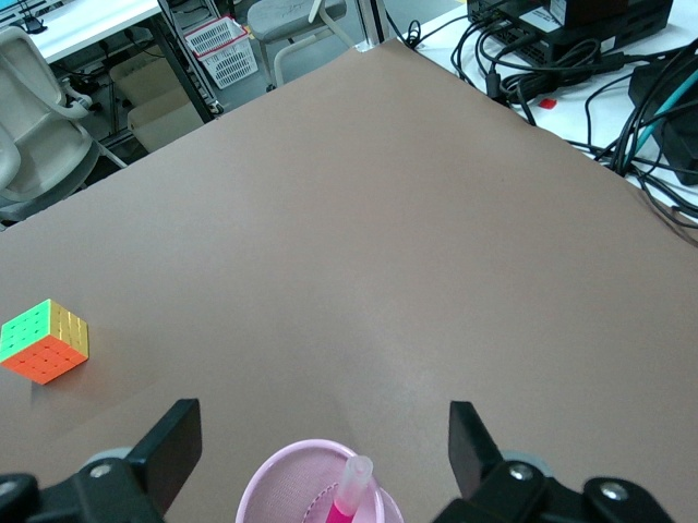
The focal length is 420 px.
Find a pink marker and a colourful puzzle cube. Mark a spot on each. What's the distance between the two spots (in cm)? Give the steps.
Pink marker: pixel (357, 474), depth ≈ 23.7 cm
Colourful puzzle cube: pixel (45, 340), depth ≈ 45.3 cm
Offset across the image ≈ 33.6 cm
Depth offset = 45.3 - 23.7 = 21.6 cm
Straight-line distance = √(offset across the image² + depth offset²) = √(33.6² + 21.6²) = 39.9 cm
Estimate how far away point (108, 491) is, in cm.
9.5
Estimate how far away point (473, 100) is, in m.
0.60
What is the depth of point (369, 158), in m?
0.58
